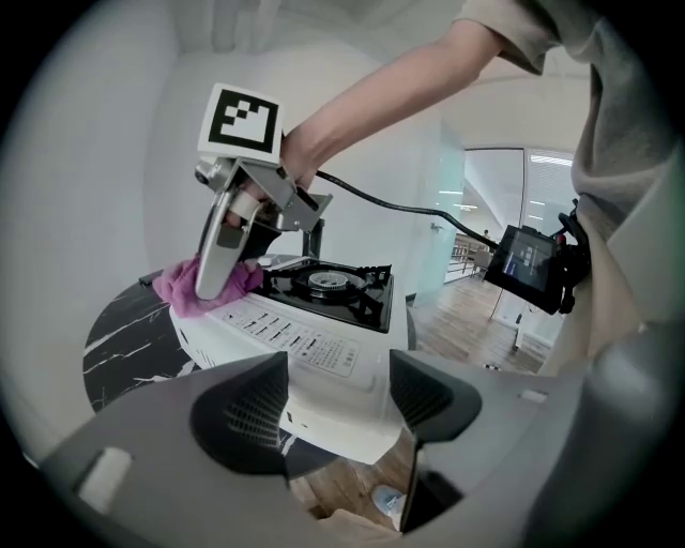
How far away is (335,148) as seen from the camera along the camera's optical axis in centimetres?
16.0

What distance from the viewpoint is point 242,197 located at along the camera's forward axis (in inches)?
4.72

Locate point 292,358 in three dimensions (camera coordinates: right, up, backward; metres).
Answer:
(-0.037, -0.063, -0.109)

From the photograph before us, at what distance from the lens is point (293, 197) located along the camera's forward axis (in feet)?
0.51

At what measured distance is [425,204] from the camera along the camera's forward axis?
5.136 feet

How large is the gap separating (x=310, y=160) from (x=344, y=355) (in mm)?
201

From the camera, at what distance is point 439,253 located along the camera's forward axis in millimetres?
2006

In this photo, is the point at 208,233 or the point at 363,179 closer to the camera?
the point at 208,233

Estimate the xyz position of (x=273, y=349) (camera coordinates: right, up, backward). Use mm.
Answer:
(-54, -60, -114)

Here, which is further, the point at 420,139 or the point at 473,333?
the point at 473,333

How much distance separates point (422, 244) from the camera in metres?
1.75

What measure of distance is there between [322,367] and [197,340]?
0.12m

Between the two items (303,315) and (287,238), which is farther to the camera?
(287,238)

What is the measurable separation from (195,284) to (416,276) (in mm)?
2068

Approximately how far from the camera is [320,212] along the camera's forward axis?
0.621 ft

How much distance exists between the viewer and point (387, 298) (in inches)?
9.00

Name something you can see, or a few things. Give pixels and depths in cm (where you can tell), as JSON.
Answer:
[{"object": "flat control strip", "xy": [294, 341], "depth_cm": 12.6}, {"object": "round metal burner", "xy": [326, 284]}, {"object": "portable stove", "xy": [322, 369], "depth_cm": 10.2}]

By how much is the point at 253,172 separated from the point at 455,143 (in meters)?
2.74
